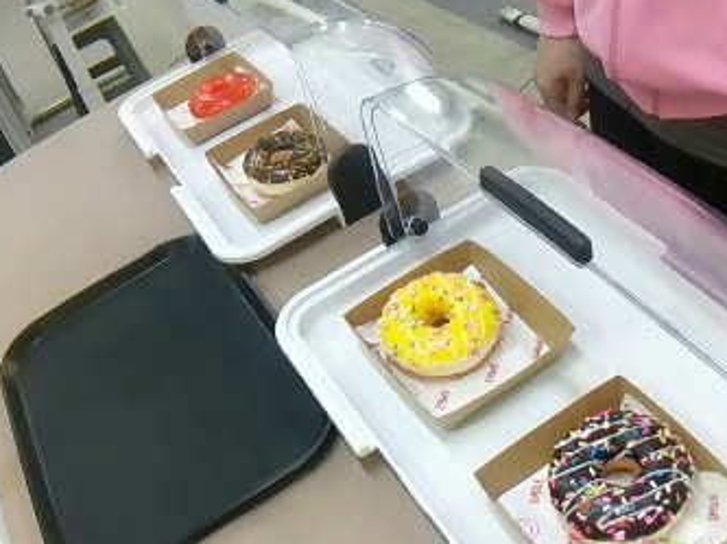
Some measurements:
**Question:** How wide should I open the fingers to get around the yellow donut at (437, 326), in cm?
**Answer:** roughly 9.2 cm

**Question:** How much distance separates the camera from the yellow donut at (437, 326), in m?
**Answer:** Somewhere near 0.617 m.

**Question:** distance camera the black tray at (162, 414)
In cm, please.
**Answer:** About 65.7 cm.

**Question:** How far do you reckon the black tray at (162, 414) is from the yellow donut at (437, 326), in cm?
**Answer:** I'd say 25.0 cm.

